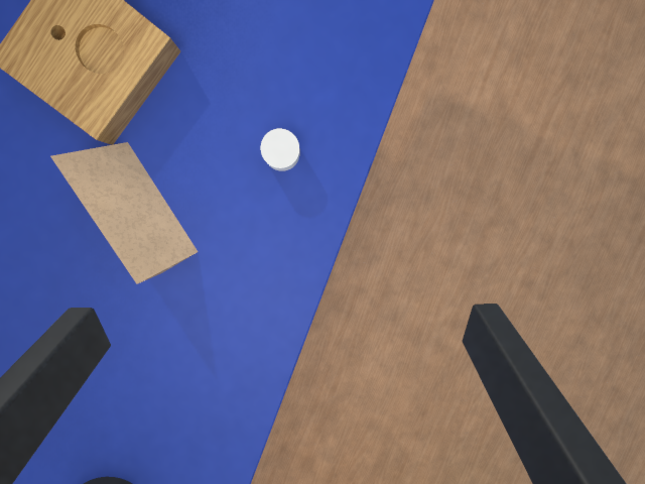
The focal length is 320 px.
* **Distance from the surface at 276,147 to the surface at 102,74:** 0.164 m
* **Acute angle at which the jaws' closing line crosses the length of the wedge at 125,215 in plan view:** 60 deg
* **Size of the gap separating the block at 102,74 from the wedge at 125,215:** 0.005 m
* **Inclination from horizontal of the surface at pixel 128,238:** 49 deg
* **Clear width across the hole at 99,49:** 0.041 m
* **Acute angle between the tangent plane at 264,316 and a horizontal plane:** 0 deg
